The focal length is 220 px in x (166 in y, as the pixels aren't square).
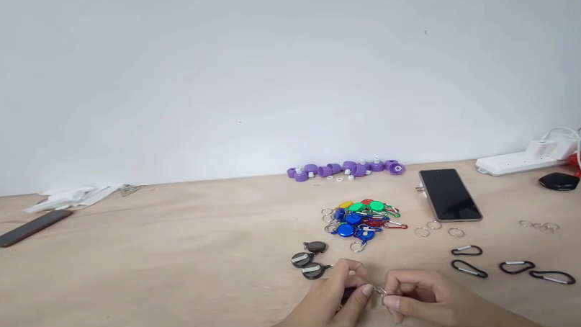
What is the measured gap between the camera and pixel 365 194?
48.5cm

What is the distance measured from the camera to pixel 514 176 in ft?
1.401

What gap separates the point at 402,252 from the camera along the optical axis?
30.6cm

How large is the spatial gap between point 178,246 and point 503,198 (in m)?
0.662

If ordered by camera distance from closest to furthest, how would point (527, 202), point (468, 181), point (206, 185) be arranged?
point (527, 202) < point (468, 181) < point (206, 185)

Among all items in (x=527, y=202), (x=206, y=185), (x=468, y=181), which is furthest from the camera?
(x=206, y=185)

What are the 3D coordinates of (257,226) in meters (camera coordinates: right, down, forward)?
(-0.067, 0.175, 0.466)

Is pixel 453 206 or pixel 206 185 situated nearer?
pixel 453 206

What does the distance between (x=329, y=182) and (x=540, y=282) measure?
454mm

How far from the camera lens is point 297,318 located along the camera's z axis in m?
0.201

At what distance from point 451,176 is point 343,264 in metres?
0.361

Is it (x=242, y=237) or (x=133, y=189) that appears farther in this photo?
(x=133, y=189)

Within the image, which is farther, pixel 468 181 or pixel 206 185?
pixel 206 185

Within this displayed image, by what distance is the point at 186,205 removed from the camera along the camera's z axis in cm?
62.7

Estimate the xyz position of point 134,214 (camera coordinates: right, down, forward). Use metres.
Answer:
(-0.402, 0.182, 0.647)

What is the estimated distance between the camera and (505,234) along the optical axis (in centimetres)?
28.9

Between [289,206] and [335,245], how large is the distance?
0.185 m

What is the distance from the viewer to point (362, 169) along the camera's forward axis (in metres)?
0.563

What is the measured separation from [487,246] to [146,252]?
0.625 metres

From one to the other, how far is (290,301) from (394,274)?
159 millimetres

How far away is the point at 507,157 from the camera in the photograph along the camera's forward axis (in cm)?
46.5

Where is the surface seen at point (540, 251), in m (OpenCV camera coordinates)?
(0.370, 0.169, 0.248)

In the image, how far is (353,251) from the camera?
33.6cm
